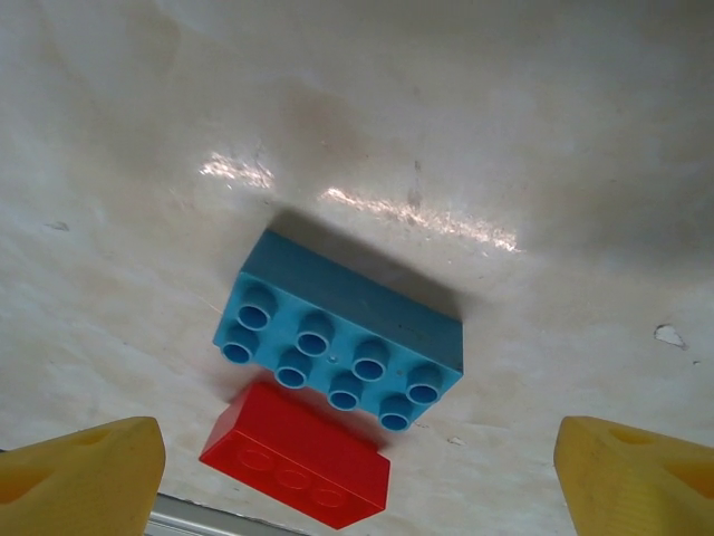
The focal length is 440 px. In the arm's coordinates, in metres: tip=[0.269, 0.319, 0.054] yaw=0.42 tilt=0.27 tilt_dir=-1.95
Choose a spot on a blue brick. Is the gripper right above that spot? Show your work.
Blue brick: pixel (304, 317)
Going straight down, the gripper lands at: (377, 354)
Offset right in the image ≈ -0.020 m
Offset up in the image ≈ 0.008 m
Image right, in the arm's axes = (cos(yaw), sin(yaw)) = (cos(0.42), sin(0.42)) = (0.913, 0.408)
Image up, in the arm's axes = (-sin(yaw), cos(yaw)) = (-0.408, 0.913)
Move = offset right × image right + offset up × image up = -0.020 × (0.913, 0.408) + 0.008 × (-0.408, 0.913) = (-0.022, -0.001) m
Goal = tip + move = (0.269, 0.319) + (-0.022, -0.001) = (0.247, 0.318) m
Length of the move = √((-0.022)² + (-0.001)²) = 0.022 m
Lined up (within 0.02 m)? 0.022 ≥ 0.02, so no
